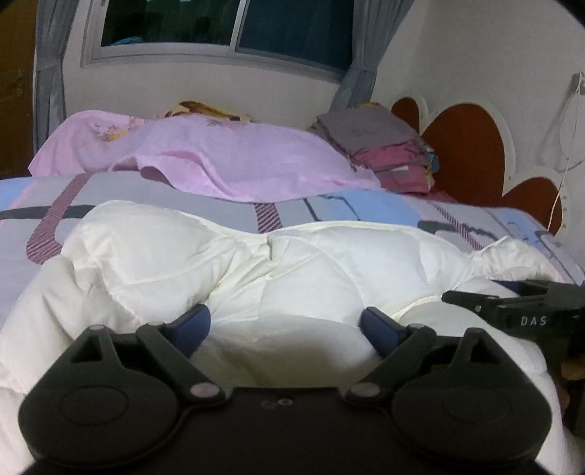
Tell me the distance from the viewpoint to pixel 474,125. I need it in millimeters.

About 1061 mm

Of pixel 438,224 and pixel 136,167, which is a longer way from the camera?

Pixel 438,224

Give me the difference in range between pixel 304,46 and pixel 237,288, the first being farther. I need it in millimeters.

About 1184 mm

